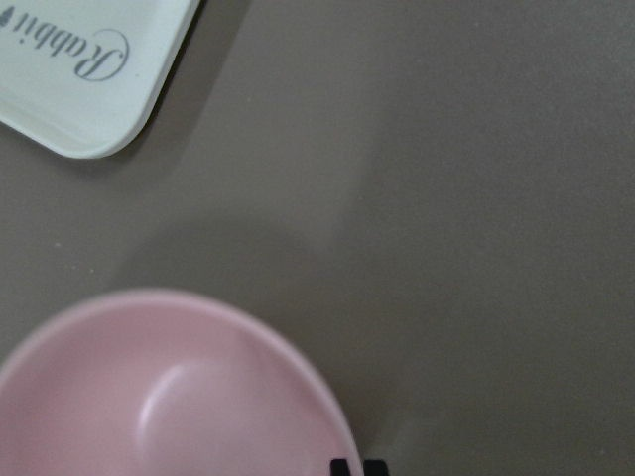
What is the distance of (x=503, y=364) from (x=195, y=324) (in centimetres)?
11.8

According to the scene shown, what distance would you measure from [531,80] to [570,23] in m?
0.02

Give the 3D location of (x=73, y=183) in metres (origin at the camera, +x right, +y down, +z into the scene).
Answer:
(-0.120, -0.026, 0.224)

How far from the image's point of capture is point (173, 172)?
0.21 metres

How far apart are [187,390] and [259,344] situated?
3.8 centimetres

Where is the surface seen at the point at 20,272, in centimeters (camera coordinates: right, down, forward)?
(-15.1, 1.8, 23.2)

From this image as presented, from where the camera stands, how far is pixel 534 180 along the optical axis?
168 millimetres

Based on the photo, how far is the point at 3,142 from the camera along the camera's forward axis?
9.36 inches

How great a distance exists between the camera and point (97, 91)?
0.22 m

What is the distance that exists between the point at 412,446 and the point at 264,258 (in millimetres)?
95

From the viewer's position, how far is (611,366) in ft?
0.52

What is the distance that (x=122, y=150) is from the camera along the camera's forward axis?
0.712 feet

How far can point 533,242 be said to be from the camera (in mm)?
167

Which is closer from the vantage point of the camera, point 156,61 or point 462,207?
point 462,207

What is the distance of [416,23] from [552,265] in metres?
0.11

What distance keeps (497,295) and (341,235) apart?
6.3 cm

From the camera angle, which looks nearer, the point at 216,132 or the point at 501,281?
the point at 501,281

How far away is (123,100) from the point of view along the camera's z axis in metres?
0.21

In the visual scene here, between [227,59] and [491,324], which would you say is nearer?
[491,324]

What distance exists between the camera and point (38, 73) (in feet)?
0.76

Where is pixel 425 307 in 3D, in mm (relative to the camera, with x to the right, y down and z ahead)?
(41, 28, 177)

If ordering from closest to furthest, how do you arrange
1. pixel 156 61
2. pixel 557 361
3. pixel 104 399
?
pixel 557 361 < pixel 104 399 < pixel 156 61

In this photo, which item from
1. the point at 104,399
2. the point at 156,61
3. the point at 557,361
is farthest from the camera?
the point at 156,61
